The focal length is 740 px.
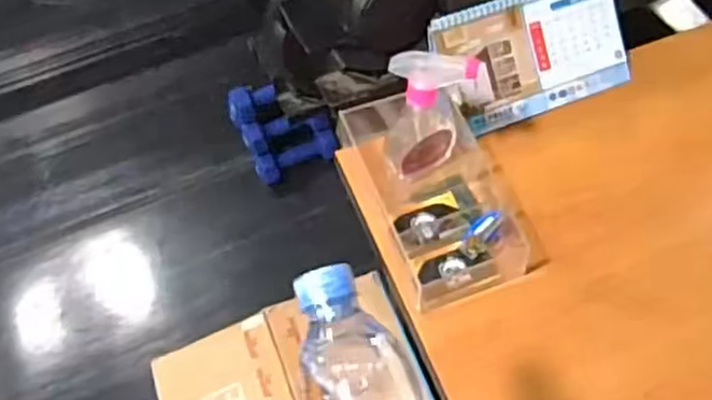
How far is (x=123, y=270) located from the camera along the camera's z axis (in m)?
1.856

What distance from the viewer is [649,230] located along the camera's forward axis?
0.824 metres

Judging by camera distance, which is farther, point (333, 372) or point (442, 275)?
point (442, 275)

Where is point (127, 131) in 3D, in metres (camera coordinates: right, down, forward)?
(-0.612, -0.183, 2.040)

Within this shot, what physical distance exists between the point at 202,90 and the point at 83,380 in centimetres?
81.3

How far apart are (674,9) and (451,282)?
5.940 feet

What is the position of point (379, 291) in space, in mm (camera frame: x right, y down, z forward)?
(28, 110, 883)

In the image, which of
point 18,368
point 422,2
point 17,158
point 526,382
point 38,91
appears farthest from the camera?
point 38,91

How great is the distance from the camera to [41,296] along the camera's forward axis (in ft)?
6.016

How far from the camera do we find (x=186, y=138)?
2.026 meters

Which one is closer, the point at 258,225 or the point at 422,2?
the point at 422,2

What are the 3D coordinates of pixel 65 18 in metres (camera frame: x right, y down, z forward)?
(-0.970, -0.605, 2.560)

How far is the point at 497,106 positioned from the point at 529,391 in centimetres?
35.9

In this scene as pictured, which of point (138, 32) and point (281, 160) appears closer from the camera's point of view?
point (281, 160)

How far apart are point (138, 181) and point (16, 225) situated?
0.316m

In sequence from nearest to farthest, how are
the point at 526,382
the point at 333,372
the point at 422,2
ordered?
the point at 333,372
the point at 526,382
the point at 422,2

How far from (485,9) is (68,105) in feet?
4.898

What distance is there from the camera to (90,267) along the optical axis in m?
1.849

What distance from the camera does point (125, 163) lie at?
2002mm

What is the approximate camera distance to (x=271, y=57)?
1.299 m

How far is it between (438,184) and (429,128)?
76 millimetres

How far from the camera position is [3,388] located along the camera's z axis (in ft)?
5.852

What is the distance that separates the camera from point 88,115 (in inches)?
81.02
